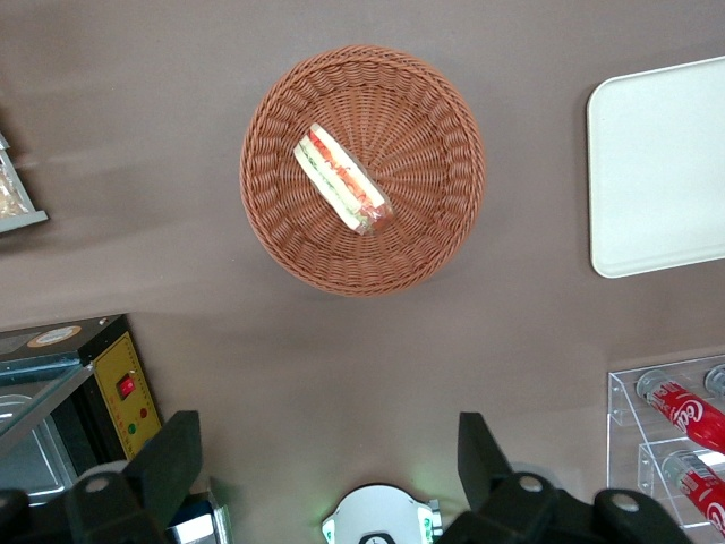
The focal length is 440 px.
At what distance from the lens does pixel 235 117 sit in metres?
0.552

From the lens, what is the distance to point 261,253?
0.606m

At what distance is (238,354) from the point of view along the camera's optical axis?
652 mm

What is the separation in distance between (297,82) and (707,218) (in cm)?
57.8

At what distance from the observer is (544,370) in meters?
0.673

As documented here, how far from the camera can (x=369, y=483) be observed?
0.732m

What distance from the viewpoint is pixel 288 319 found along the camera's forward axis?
63.7 centimetres

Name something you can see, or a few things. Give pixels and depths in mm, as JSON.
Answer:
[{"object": "sandwich", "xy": [340, 177], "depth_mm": 486}, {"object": "round reddish-brown basket", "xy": [419, 226], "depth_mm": 584}, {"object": "cream tray", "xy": [663, 170], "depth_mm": 583}]

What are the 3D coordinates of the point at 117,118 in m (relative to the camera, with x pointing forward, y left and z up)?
(0.549, 0.312, 0.201)

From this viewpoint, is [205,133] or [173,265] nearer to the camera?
[205,133]

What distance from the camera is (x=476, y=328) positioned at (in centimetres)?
64.9

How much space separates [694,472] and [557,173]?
44.2 centimetres

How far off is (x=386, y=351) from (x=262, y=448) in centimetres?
26.1

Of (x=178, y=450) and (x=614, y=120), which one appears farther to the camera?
(x=614, y=120)

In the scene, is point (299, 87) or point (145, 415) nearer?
point (299, 87)

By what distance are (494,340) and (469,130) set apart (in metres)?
0.311

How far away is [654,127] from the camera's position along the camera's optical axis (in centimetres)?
56.6

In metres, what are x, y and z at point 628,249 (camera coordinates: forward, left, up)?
(0.614, -0.369, 0.040)
